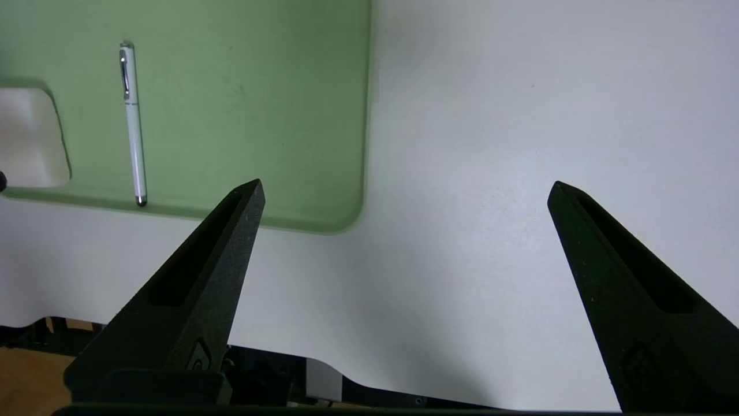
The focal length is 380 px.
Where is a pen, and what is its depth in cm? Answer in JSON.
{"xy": [133, 127], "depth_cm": 32.4}
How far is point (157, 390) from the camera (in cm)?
6.0
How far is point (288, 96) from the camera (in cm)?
30.6
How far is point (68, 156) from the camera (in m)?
0.342
